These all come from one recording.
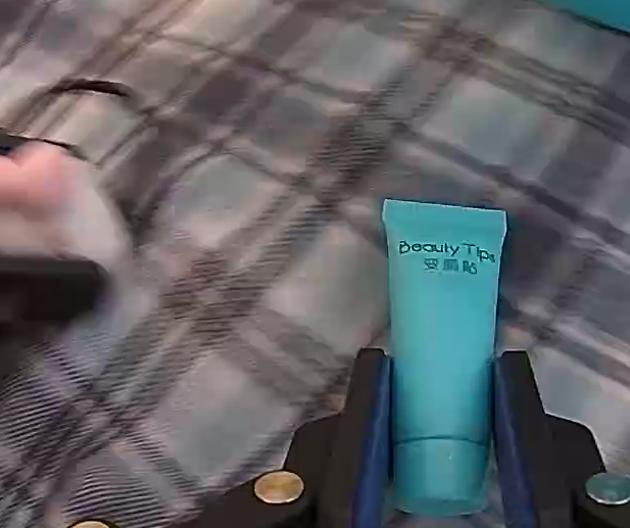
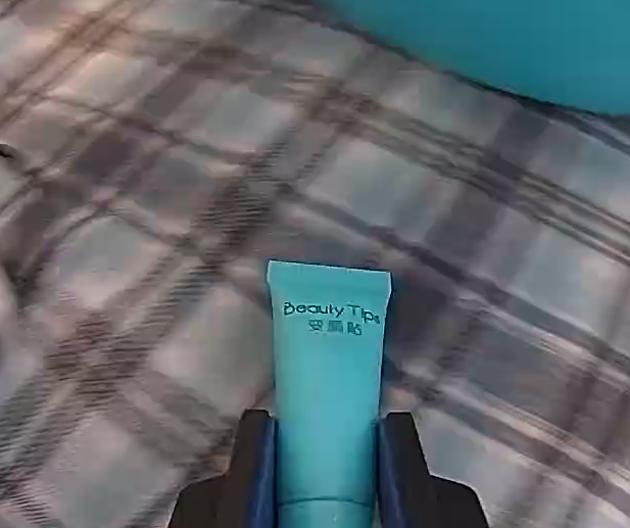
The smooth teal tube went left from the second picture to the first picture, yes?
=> no
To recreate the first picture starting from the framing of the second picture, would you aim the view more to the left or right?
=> left
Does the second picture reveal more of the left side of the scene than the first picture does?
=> no
